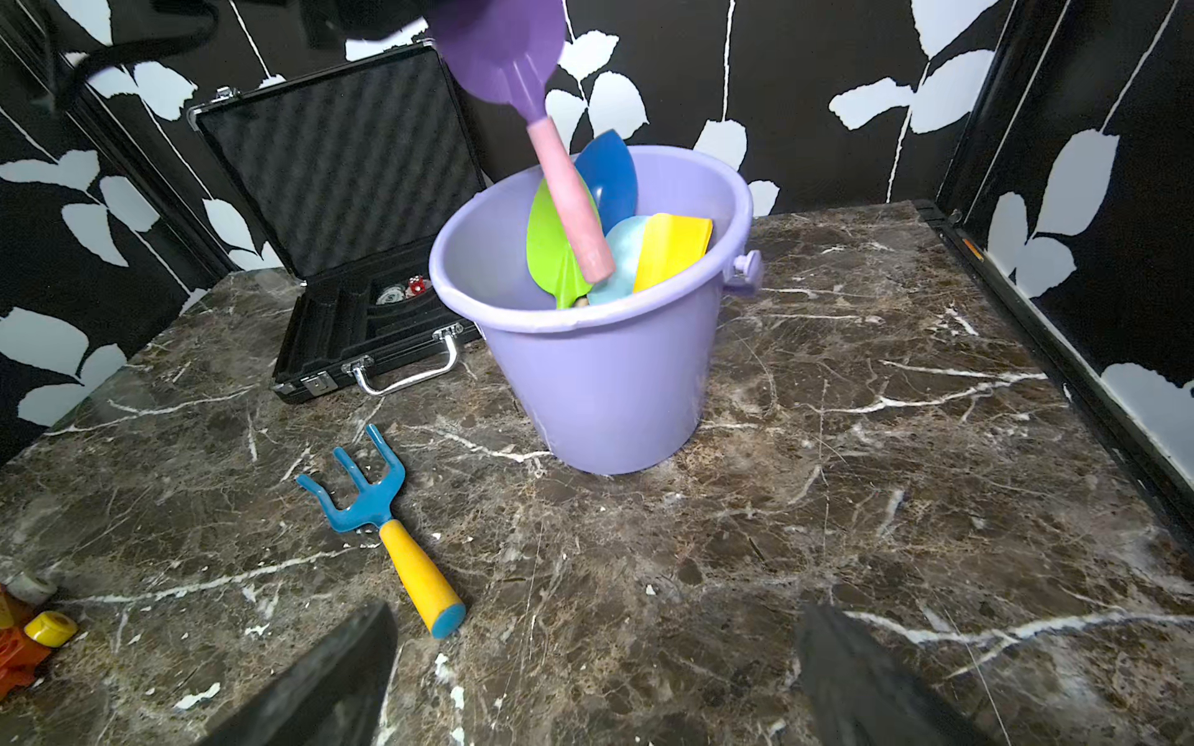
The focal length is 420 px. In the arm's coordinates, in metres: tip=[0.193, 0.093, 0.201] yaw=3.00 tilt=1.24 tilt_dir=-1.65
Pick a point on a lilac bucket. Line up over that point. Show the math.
Lilac bucket: at (613, 386)
Spot straight below the gripper: (660, 742)
Gap right in the picture ≈ -0.005 m
Gap up in the picture ≈ 0.150 m
Picture right, in the arm's axes = (cos(yaw), sin(yaw)) = (cos(3.00), sin(3.00)) = (-0.990, 0.141)
Picture up, in the arm's axes = (-sin(yaw), cos(yaw)) = (-0.141, -0.990)
Move = gap right × picture right + gap up × picture up = -0.005 × (-0.990, 0.141) + 0.150 × (-0.141, -0.990) = (-0.016, -0.149) m
Goal = tip + move = (0.193, 0.093) + (-0.016, -0.149) = (0.177, -0.056) m
Length of the move = √((-0.016)² + (-0.149)²) = 0.150 m
Already lined up (within 0.02 m)? 0.150 ≥ 0.02, so no
